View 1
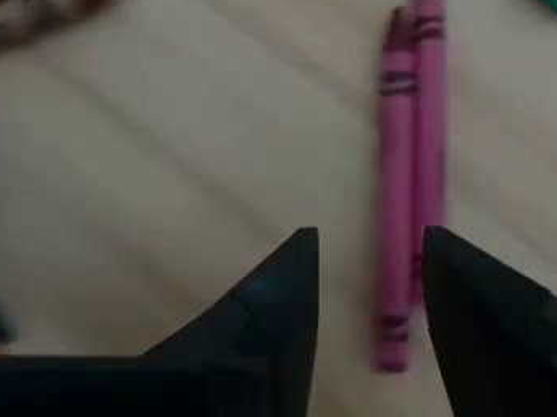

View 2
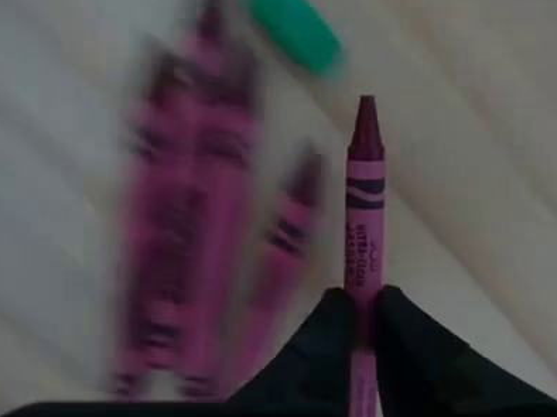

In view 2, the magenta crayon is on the right.
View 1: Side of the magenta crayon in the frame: right.
